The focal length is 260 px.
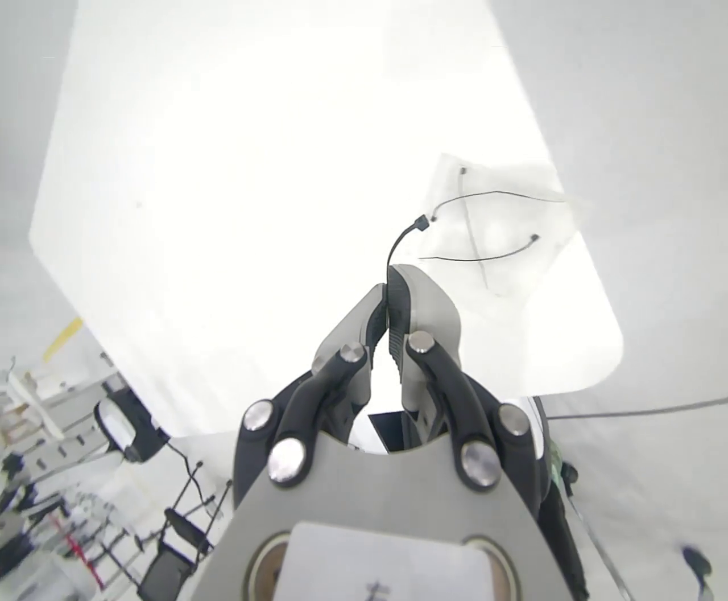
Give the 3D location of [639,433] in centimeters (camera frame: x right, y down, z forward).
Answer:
(85.9, 51.5, 85.9)

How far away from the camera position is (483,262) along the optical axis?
21.1 cm

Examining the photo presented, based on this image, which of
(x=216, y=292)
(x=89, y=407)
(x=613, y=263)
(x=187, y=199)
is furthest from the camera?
(x=89, y=407)

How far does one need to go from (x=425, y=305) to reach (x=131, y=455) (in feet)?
10.790

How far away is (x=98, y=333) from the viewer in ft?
1.994

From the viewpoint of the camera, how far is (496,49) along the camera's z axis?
0.163 meters

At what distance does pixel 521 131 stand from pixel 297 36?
7.72 inches

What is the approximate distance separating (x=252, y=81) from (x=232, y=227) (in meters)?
0.158

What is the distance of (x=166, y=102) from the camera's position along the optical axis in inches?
11.15

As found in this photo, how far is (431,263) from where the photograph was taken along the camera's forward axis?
23.0 cm

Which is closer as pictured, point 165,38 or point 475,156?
point 475,156

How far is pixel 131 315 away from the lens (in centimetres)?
50.5

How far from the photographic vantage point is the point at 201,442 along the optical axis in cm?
234.5

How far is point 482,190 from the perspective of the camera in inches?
7.62

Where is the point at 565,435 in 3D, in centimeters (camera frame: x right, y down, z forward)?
(68.4, 58.7, 96.5)

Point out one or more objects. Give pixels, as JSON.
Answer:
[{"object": "thin black zip tie", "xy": [422, 223]}, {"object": "clear plastic bag", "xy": [512, 227]}]

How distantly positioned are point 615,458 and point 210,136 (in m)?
1.448

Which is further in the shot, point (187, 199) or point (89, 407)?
point (89, 407)
